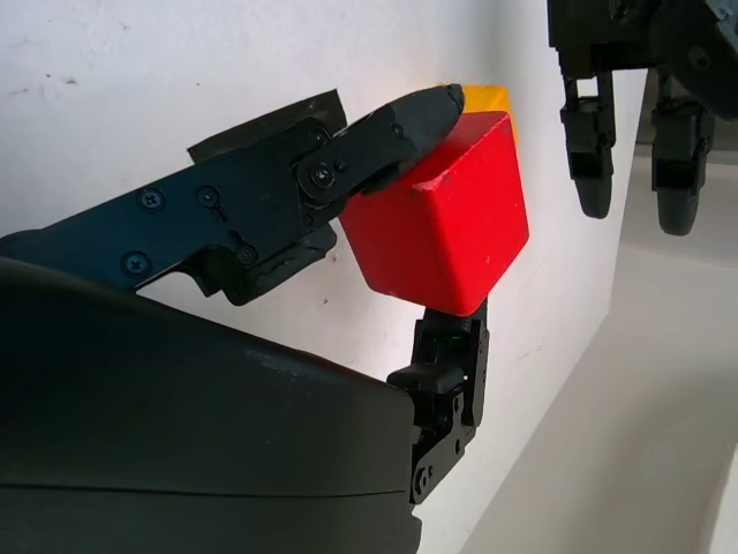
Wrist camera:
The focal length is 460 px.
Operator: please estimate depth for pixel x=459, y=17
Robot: 28.2 cm.
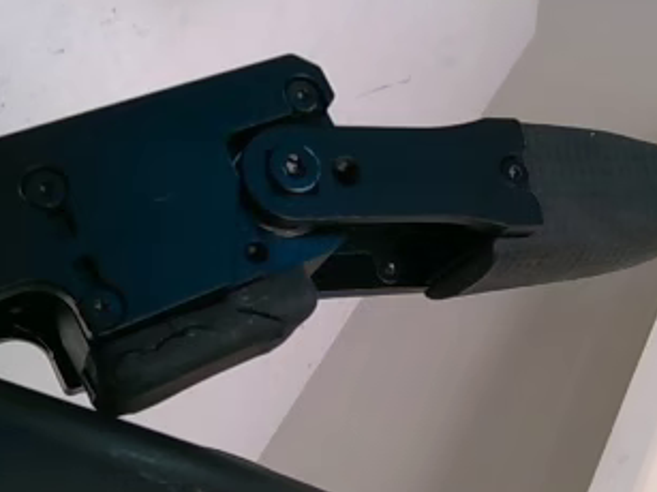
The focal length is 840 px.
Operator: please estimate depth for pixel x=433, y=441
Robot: 104.7 cm.
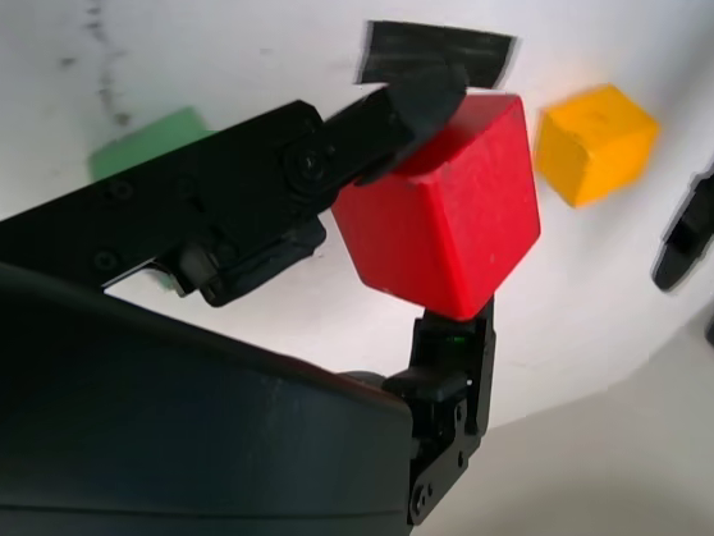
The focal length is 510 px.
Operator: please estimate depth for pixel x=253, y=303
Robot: 33.5 cm.
